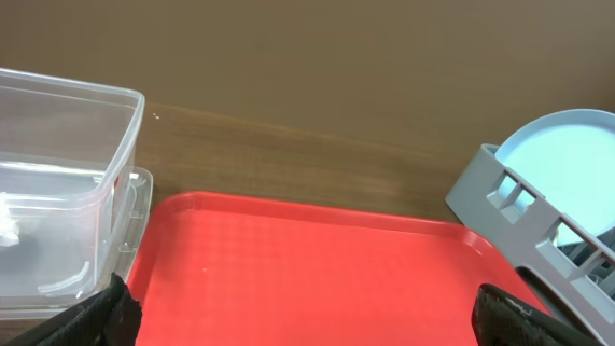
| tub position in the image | x=58, y=124 |
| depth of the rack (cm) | 41.6 |
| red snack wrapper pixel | no red snack wrapper in this image |
